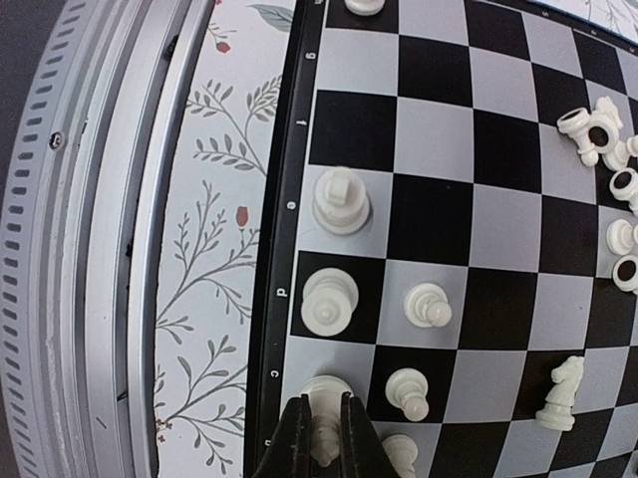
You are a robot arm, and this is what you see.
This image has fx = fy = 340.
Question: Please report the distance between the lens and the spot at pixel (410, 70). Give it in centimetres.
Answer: Roughly 12.3 centimetres

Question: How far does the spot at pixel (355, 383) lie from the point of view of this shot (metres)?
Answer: Roughly 0.117 metres

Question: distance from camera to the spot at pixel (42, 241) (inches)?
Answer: Roughly 5.7 inches

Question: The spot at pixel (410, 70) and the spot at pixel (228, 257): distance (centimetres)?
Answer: Roughly 10.8 centimetres

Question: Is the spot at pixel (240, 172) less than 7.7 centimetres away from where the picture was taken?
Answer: No

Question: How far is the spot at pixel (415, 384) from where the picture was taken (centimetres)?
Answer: Roughly 10.8 centimetres

